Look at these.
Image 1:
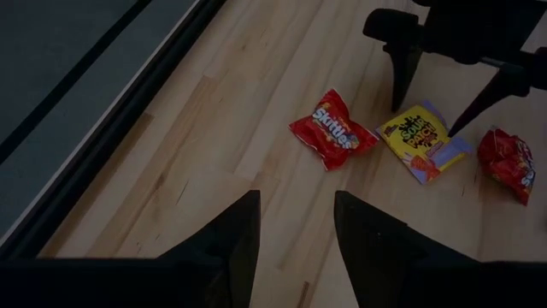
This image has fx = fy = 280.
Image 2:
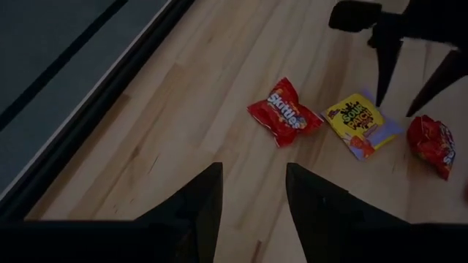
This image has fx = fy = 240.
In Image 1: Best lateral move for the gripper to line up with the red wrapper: right.
